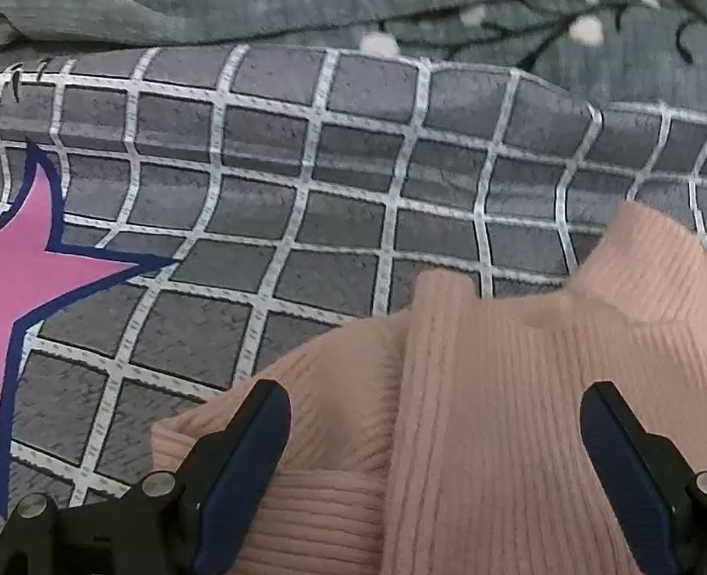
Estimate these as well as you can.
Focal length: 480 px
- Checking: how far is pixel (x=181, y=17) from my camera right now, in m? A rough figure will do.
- Estimated at 0.20 m.
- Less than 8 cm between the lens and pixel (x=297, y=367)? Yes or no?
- no
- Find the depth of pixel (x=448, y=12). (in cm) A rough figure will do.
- I'd estimate 22 cm.
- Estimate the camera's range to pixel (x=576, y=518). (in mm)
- Pixel (x=576, y=518) sits about 95 mm away.
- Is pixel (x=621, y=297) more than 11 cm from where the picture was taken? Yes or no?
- yes
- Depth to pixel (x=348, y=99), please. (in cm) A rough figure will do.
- 19 cm.
